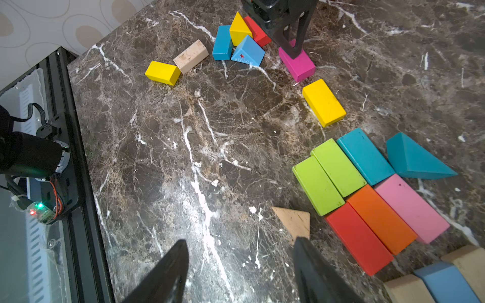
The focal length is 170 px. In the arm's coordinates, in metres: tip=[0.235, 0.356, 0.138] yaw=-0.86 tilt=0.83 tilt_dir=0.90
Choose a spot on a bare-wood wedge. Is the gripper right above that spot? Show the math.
Bare-wood wedge: at (294, 220)
Where the gripper would land: (262, 230)
Error right in the picture ≈ 0.037 m
Error up in the picture ≈ 0.012 m
Picture right, in the arm's axes = (cos(yaw), sin(yaw)) = (cos(-0.86), sin(-0.86)) = (0.652, -0.758)
Picture up, in the arm's axes = (-sin(yaw), cos(yaw)) = (0.758, 0.652)
Move = error right · picture right + error up · picture up = 0.037 · (0.652, -0.758) + 0.012 · (0.758, 0.652) = (0.033, -0.020) m
New position = tip + move = (0.235, 0.356) + (0.033, -0.020) = (0.268, 0.336) m
Length of the move = √(0.033² + (-0.020)²) = 0.039 m
Lined up (within 0.02 m)? 0.039 ≥ 0.02, so no
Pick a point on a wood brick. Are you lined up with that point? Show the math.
Wood brick: at (191, 56)
Where the gripper would land: (262, 230)
Error right in the picture ≈ -0.116 m
Error up in the picture ≈ 0.264 m
Picture right, in the arm's axes = (cos(yaw), sin(yaw)) = (cos(-0.86), sin(-0.86)) = (0.652, -0.758)
Picture up, in the arm's axes = (-sin(yaw), cos(yaw)) = (0.758, 0.652)
Move = error right · picture right + error up · picture up = -0.116 · (0.652, -0.758) + 0.264 · (0.758, 0.652) = (0.124, 0.260) m
New position = tip + move = (0.235, 0.356) + (0.124, 0.260) = (0.359, 0.616) m
Length of the move = √(0.124² + 0.260²) = 0.288 m
Lined up (within 0.02 m)? 0.288 ≥ 0.02, so no
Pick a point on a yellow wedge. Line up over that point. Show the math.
Yellow wedge: at (238, 28)
Where the gripper would land: (262, 230)
Error right in the picture ≈ -0.027 m
Error up in the picture ≈ 0.283 m
Picture right, in the arm's axes = (cos(yaw), sin(yaw)) = (cos(-0.86), sin(-0.86)) = (0.652, -0.758)
Picture up, in the arm's axes = (-sin(yaw), cos(yaw)) = (0.758, 0.652)
Move = error right · picture right + error up · picture up = -0.027 · (0.652, -0.758) + 0.283 · (0.758, 0.652) = (0.197, 0.205) m
New position = tip + move = (0.235, 0.356) + (0.197, 0.205) = (0.432, 0.561) m
Length of the move = √(0.197² + 0.205²) = 0.284 m
Lined up before the move (within 0.02 m)? 0.284 ≥ 0.02, so no
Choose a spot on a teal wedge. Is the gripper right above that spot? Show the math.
Teal wedge: at (415, 159)
Where the gripper would land: (262, 230)
Error right in the picture ≈ 0.159 m
Error up in the picture ≈ 0.066 m
Picture right, in the arm's axes = (cos(yaw), sin(yaw)) = (cos(-0.86), sin(-0.86)) = (0.652, -0.758)
Picture up, in the arm's axes = (-sin(yaw), cos(yaw)) = (0.758, 0.652)
Move = error right · picture right + error up · picture up = 0.159 · (0.652, -0.758) + 0.066 · (0.758, 0.652) = (0.154, -0.077) m
New position = tip + move = (0.235, 0.356) + (0.154, -0.077) = (0.389, 0.279) m
Length of the move = √(0.154² + (-0.077)²) = 0.172 m
Lined up (within 0.02 m)? 0.172 ≥ 0.02, so no
